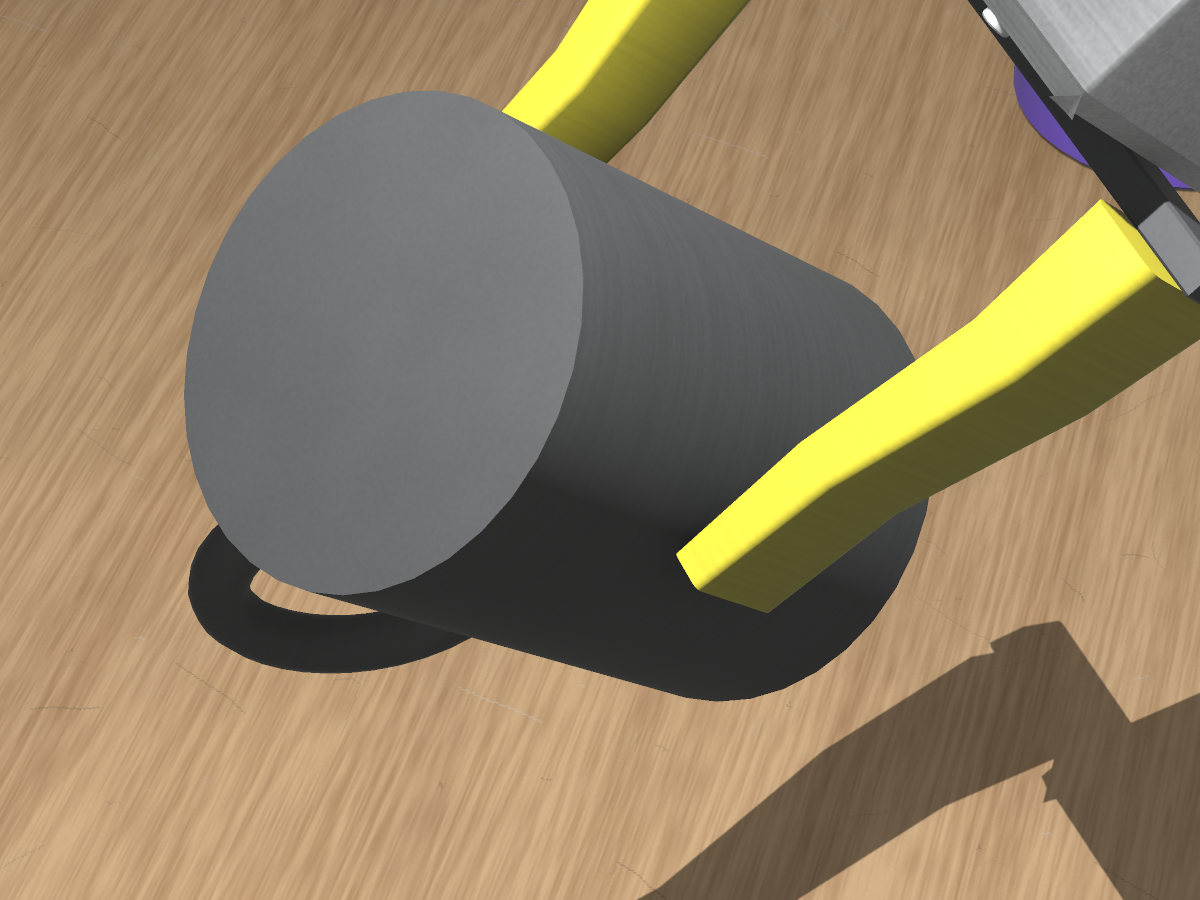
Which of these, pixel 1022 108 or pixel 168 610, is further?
pixel 1022 108

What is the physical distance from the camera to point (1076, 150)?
3.363ft

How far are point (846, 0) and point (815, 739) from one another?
34.1 centimetres

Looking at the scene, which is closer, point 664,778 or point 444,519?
point 444,519

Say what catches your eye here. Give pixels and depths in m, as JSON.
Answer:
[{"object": "mug", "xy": [512, 409], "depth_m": 0.440}]

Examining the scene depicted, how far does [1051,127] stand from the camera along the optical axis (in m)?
1.03

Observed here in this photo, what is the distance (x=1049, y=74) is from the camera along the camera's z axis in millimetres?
425

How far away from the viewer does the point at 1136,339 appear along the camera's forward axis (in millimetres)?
438

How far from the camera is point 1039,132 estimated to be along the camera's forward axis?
1037 millimetres

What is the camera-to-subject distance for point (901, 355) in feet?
1.68

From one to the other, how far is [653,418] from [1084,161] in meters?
0.60

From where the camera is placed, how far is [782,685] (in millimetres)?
517

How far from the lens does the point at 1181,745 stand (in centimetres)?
85.0

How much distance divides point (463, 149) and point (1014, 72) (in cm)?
62.5

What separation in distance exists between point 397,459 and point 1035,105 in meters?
0.62

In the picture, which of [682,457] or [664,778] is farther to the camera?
[664,778]

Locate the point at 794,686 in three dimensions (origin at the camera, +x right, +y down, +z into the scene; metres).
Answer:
(0.053, 0.065, 0.866)

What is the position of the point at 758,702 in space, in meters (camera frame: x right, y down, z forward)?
(0.043, 0.069, 0.862)
